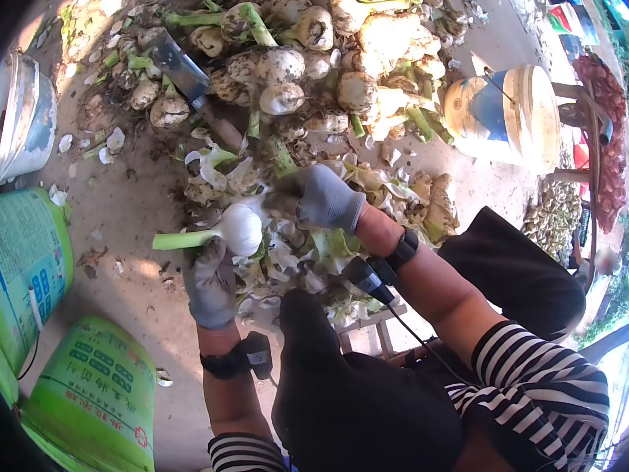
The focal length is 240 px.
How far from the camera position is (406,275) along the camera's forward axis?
0.28 metres

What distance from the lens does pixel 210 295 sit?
0.25m

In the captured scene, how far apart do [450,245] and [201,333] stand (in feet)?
1.63

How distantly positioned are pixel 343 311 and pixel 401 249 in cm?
29.0

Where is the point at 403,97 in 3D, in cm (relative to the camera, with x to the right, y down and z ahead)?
(14.4, -22.9, 33.2)

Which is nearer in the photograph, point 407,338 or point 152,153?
point 152,153

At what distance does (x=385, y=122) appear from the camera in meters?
0.38

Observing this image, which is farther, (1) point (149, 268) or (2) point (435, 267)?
(1) point (149, 268)

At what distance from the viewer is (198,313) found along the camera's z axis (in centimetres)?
26.1

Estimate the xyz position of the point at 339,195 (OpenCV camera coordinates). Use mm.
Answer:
(28, -47, 272)

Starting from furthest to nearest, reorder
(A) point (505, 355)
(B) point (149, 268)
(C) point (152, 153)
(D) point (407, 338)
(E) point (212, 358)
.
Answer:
(D) point (407, 338) → (B) point (149, 268) → (C) point (152, 153) → (E) point (212, 358) → (A) point (505, 355)

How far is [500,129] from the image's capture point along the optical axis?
0.35m

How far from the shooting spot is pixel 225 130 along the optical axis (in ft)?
1.10

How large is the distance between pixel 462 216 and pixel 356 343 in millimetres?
491

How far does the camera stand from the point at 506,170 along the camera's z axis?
662 millimetres

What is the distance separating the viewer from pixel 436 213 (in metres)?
0.51

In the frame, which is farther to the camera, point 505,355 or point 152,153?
point 152,153

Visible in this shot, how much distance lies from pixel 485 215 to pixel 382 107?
332 mm

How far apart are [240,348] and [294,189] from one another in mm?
213

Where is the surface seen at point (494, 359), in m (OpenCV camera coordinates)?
(0.177, 0.127, 0.168)

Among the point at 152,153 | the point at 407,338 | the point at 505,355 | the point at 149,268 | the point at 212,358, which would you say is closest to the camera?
the point at 505,355

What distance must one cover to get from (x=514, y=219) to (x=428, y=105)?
2.684 feet

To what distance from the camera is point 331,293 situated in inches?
19.12
